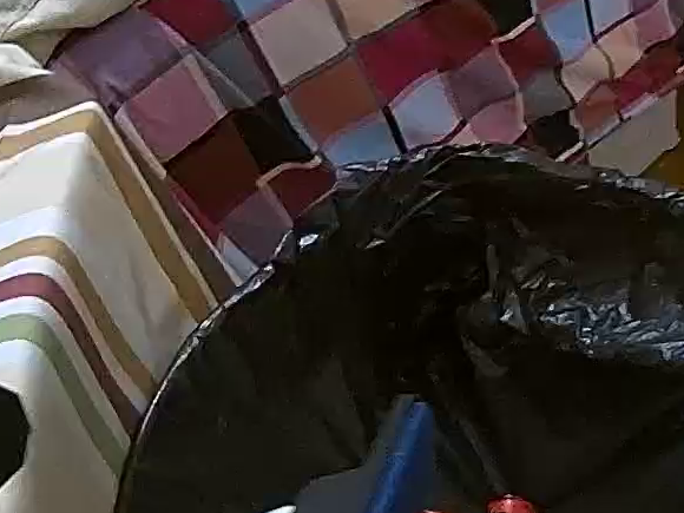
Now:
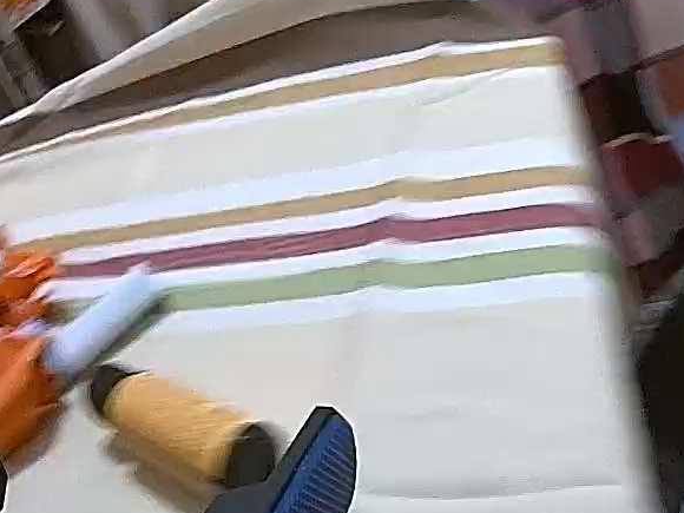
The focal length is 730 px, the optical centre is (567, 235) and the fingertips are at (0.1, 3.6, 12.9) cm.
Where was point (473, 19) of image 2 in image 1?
[40, 95]
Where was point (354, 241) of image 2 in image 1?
out of view
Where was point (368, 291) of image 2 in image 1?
out of view
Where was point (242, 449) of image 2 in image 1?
out of view
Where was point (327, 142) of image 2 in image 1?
out of view
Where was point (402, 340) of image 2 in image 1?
out of view
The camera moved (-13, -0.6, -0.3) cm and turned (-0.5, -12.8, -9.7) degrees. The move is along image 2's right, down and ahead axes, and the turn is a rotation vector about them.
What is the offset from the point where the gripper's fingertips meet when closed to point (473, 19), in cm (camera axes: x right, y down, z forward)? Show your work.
Match in image 1: (40, 95)
Lens distortion: too large to triangulate
Depth ≈ 33.4 cm
Right of the camera ≈ -4.5 cm
Down from the camera ≈ -10.3 cm
Offset = (right, down, depth) - fingertips = (-4.5, -10.3, 33.4) - (0.1, 3.6, 12.9) = (-4.6, -13.9, 20.5) cm
Between the fingers? no
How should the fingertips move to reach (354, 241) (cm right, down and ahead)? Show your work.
Match in image 1: out of view, so can't triangulate
Depth ≈ 23.3 cm
Right of the camera ≈ -7.0 cm
Down from the camera ≈ 0.2 cm
Offset = (right, down, depth) - fingertips = (-7.0, 0.2, 23.3) - (0.1, 3.6, 12.9) = (-7.1, -3.4, 10.4) cm
Between the fingers? no
